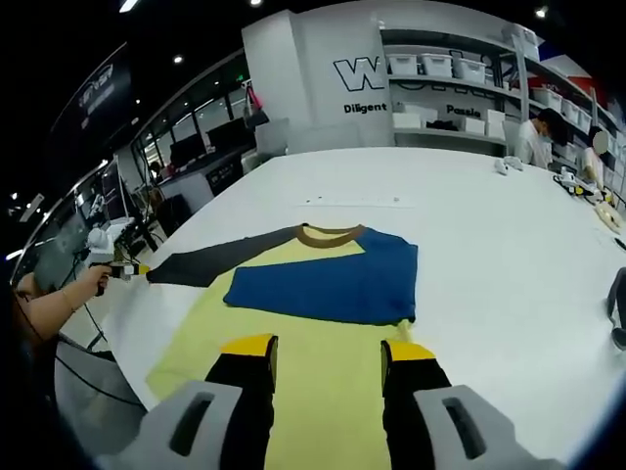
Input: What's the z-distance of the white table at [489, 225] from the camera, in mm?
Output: 337
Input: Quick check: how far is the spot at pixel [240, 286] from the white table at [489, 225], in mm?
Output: 510
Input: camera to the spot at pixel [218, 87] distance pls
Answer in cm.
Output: 261.7
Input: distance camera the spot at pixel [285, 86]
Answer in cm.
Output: 190.6
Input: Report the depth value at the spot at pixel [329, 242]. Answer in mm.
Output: 379
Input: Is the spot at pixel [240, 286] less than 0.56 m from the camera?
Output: yes
